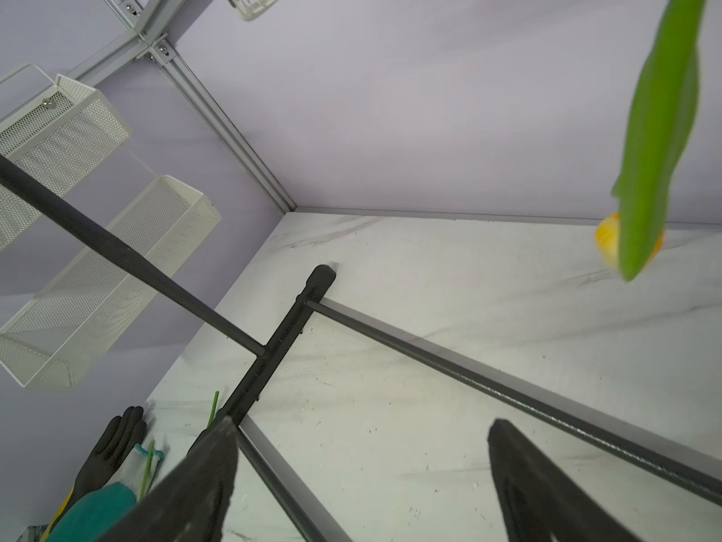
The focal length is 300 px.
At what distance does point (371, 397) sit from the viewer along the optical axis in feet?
1.137

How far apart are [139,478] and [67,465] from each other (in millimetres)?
242

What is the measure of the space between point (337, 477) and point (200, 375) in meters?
0.339

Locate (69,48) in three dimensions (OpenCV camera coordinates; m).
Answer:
(-0.452, -0.321, 0.460)

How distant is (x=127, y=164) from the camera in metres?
0.531

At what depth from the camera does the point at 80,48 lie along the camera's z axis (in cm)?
46.8

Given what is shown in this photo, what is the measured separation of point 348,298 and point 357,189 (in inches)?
8.49

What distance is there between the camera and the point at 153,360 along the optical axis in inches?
24.36

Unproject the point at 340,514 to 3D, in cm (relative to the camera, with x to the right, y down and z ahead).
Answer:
(-2.0, 21.6, 29.4)

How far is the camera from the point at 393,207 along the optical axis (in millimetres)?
556

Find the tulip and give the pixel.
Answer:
[656,140]

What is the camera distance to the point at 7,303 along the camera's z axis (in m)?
0.459

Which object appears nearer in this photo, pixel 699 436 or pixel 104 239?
pixel 699 436

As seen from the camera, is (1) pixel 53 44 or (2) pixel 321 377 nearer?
(2) pixel 321 377

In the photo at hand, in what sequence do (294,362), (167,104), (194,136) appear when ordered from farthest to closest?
(194,136), (167,104), (294,362)

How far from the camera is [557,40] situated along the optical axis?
25.3cm

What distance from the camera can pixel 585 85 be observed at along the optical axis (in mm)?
266

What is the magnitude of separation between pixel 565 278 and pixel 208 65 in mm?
629
